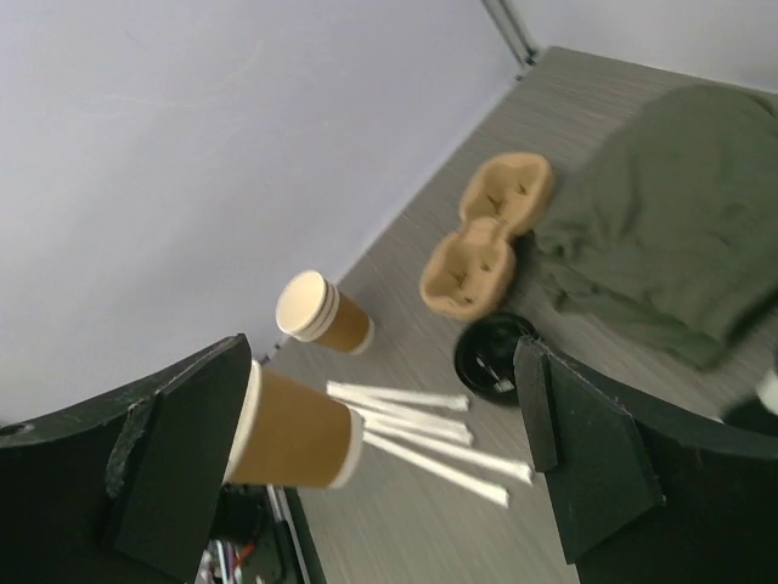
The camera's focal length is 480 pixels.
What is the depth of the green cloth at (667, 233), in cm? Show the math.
Real size ≈ 23.7 cm
Edges: (626, 332), (728, 89)
Size in pixels = √((728 - 626)² + (332 - 89)²) = 264 px
Distance = focal length · real size / size in pixels = 480 · 23.7 / 264 = 43.1 cm
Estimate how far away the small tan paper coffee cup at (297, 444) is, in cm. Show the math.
Real size ≈ 6.9 cm
Edges: (287, 486), (311, 389)
Size in pixels = √((311 - 287)² + (486 - 389)²) = 100 px
Distance = focal length · real size / size in pixels = 480 · 6.9 / 100 = 33.1 cm
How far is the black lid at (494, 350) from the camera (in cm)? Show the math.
Real size ≈ 8.9 cm
Edges: (480, 395), (507, 312)
Size in pixels = √((507 - 480)² + (395 - 312)²) = 87 px
Distance = focal length · real size / size in pixels = 480 · 8.9 / 87 = 49.1 cm
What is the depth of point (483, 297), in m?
0.51
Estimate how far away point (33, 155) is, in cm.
58.9
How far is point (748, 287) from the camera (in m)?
0.37
